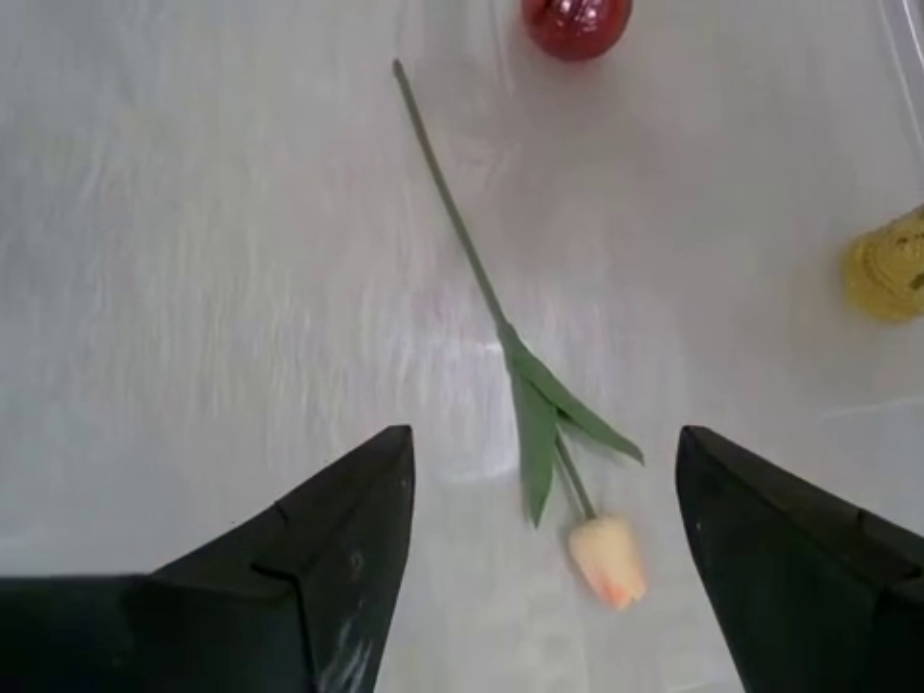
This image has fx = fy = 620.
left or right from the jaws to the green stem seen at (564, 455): Right.
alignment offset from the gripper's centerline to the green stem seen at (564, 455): 3 centimetres to the right, 13 centimetres down.
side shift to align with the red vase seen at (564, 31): 4 centimetres to the right.
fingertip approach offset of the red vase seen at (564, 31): 33 centimetres.
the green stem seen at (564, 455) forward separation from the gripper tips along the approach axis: 22 centimetres.
